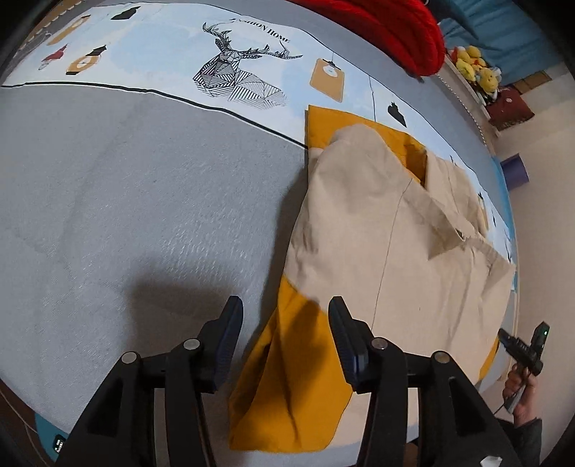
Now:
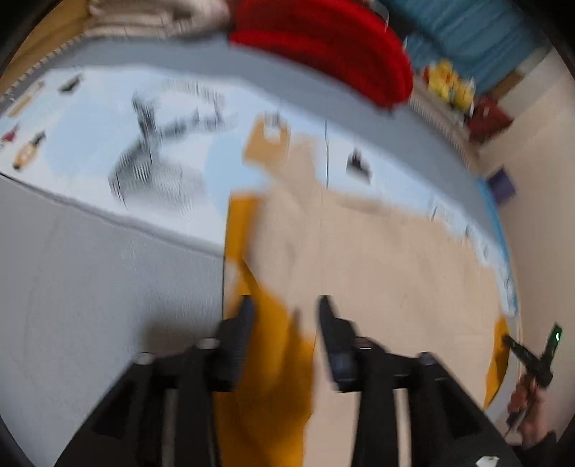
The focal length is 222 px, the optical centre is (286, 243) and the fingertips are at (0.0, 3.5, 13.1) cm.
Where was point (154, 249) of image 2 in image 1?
[243, 130]
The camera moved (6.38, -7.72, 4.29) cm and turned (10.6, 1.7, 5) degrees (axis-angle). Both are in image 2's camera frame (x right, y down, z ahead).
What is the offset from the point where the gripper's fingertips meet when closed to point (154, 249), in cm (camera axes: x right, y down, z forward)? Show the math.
Same point in image 1: (243, 130)
Lens distortion: too large to triangulate
Estimated depth ≈ 17.8 cm
Right of the camera ≈ -12.2 cm
Down from the camera ≈ 0.6 cm
Offset = (right, down, depth) − fingertips = (-12.2, 0.6, 17.8) − (0.0, 3.5, 13.1) = (-12.2, -2.9, 4.7) cm
Would closing now pinch that exact spot? no
